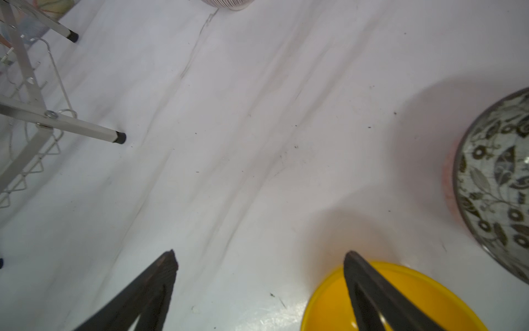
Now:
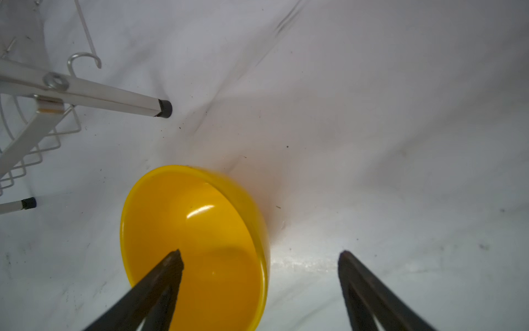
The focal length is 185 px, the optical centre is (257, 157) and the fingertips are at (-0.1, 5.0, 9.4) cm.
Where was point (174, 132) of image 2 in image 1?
[128, 151]
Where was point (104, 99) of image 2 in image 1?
[79, 127]
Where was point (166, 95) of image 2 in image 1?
[122, 129]
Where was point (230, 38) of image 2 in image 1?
[157, 87]
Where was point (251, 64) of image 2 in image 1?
[169, 97]
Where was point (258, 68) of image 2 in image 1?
[174, 97]
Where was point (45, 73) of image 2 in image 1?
[45, 110]
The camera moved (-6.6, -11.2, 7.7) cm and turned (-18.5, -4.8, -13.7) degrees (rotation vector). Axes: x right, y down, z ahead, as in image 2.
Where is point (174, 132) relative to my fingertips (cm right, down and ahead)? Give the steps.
Same point in image 1: (128, 151)
Lens distortion: small
Without the rotation = (128, 151) rotated by (18.5, 4.8, 13.7) degrees = (152, 60)
Disparity in y = 60 − 132 = -72 px
Pixels from centre = 60 − 157 = -97 px
Depth = (focal length × move down − pixels from centre × move ahead) ÷ disparity = (185 × (-11.2) − (-97) × 7.7) ÷ (-72) = (-2072 − (-746.9)) ÷ (-72) = -1325.1 ÷ (-72) = 18.4 cm
Right of the camera ≈ -8.2 cm
Down from the camera ≈ -2.3 cm
From the fingertips = (right, down, depth) − fingertips = (-8.2, -2.3, 18.4) − (-0.1, 5.0, 9.4) = (-8.1, -7.3, 9.0) cm
Would closing now pinch that exact spot? no
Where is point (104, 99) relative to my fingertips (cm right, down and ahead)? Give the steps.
Same point in image 1: (79, 127)
Lens distortion: small
Without the rotation = (79, 127) rotated by (18.5, 4.8, 13.7) degrees = (103, 20)
Disparity in y = 20 − 99 = -79 px
Pixels from centre = 20 − 157 = -137 px
Depth = (focal length × move down − pixels from centre × move ahead) ÷ disparity = (185 × (-11.2) − (-137) × 7.7) ÷ (-79) = (-2072 − (-1054.9)) ÷ (-79) = -1017.1 ÷ (-79) = 12.9 cm
Right of the camera ≈ -10.7 cm
Down from the camera ≈ -3.8 cm
From the fingertips = (right, down, depth) − fingertips = (-10.7, -3.8, 12.9) − (-0.1, 5.0, 9.4) = (-10.6, -8.8, 3.5) cm
Would closing now pinch that exact spot? no
